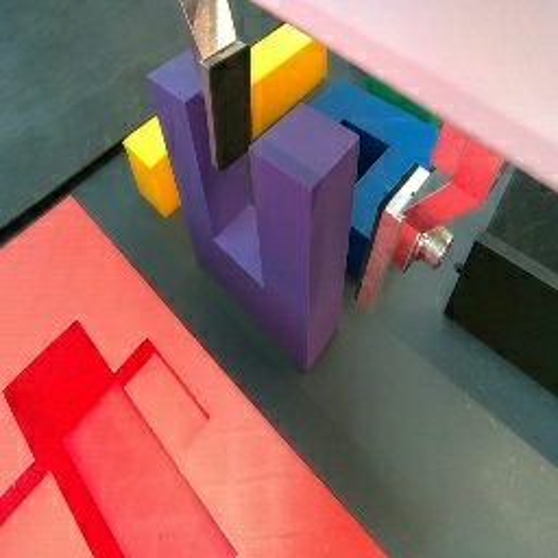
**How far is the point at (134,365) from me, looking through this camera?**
about 6 inches

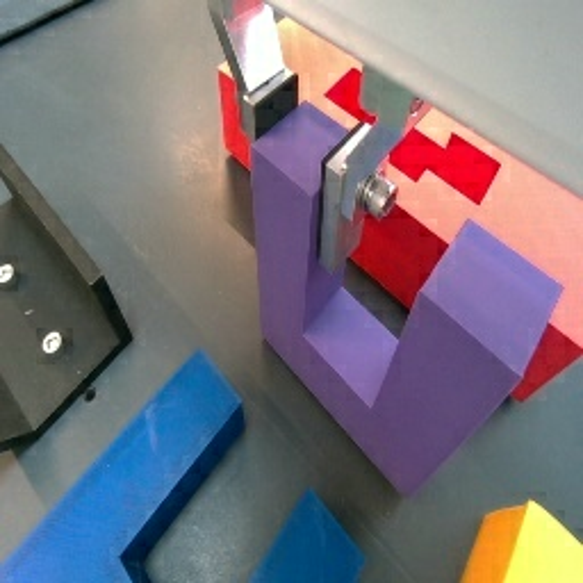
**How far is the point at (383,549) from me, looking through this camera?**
about 7 inches

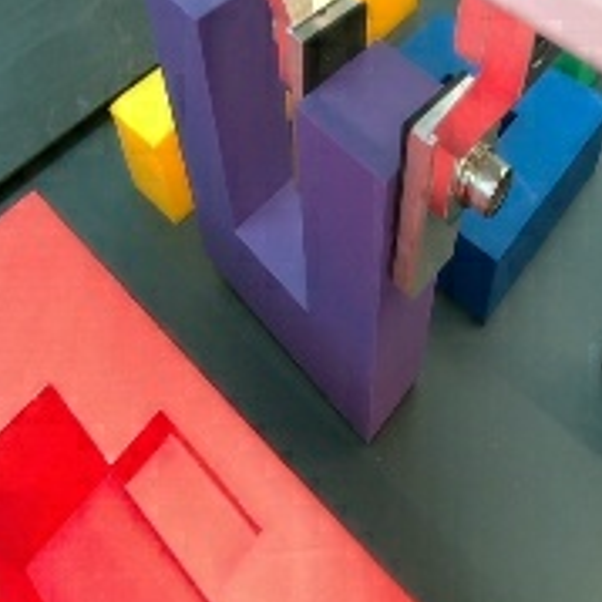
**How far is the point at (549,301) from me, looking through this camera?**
about 9 inches

